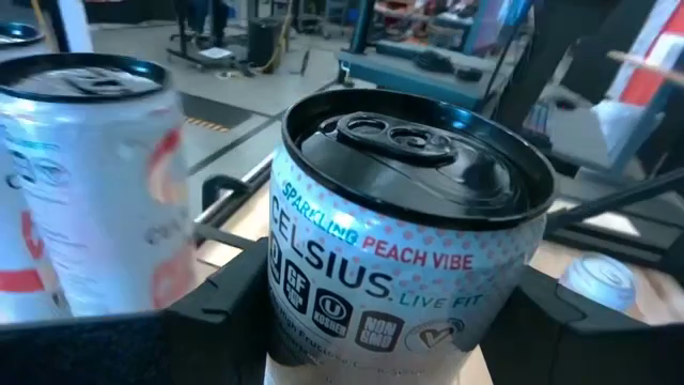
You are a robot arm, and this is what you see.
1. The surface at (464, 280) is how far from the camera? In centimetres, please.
roughly 6.1 cm
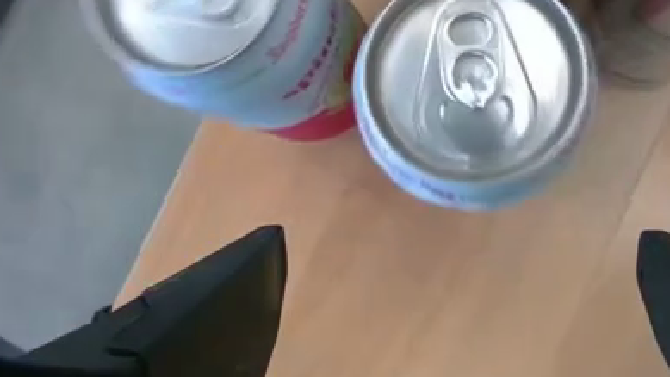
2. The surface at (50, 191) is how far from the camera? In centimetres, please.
roughly 141.2 cm
